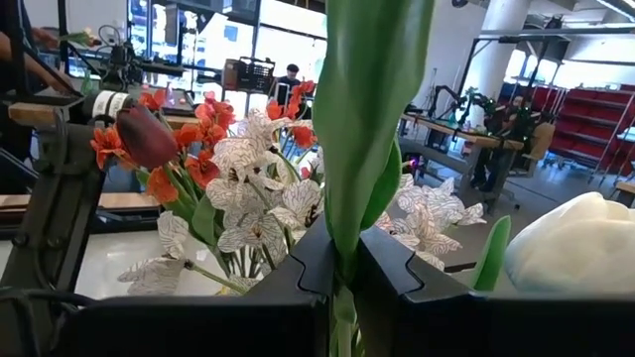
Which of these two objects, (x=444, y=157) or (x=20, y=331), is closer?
(x=20, y=331)

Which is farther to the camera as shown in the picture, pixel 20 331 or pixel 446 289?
pixel 20 331

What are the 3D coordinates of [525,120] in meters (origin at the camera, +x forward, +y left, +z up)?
(3.457, -2.259, 0.601)

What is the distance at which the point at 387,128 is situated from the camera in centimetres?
7.3

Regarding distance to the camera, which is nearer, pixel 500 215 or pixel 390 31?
pixel 390 31

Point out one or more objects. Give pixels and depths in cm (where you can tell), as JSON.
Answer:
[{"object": "broad green leaf", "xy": [372, 99], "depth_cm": 6.9}, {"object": "green stem", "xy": [341, 273], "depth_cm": 8.8}, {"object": "white tulip bud", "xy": [585, 247]}]

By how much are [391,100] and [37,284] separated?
12.09 inches

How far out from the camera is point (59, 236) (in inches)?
10.12

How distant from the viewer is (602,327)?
3.6cm

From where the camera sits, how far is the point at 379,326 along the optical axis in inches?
2.84

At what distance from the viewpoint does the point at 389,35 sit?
6.4cm

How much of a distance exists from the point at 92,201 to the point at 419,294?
305mm

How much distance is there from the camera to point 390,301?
0.214ft

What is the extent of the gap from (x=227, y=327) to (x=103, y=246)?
0.644 metres

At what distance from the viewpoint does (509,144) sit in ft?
10.802

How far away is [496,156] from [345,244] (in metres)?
3.801

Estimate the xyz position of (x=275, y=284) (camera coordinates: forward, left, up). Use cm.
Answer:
(6.1, 0.8, -2.1)

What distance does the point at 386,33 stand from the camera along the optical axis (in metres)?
0.064
